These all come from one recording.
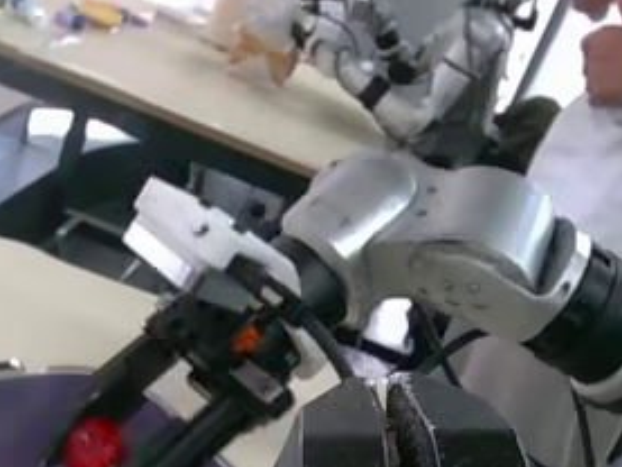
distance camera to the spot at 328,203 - 38.1 centimetres
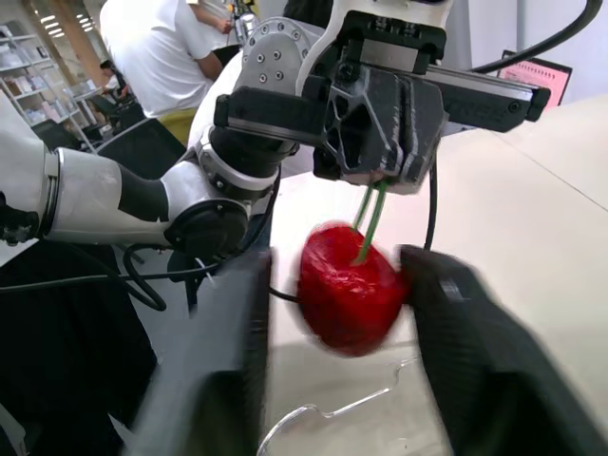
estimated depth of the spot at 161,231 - 28.7 centimetres
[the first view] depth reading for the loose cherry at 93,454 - 35.7 centimetres
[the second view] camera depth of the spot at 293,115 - 13.6 centimetres
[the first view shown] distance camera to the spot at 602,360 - 38.2 centimetres
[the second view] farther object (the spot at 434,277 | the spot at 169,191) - the spot at 169,191
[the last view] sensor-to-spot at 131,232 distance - 27.5 centimetres
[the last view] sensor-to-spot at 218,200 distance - 28.7 centimetres
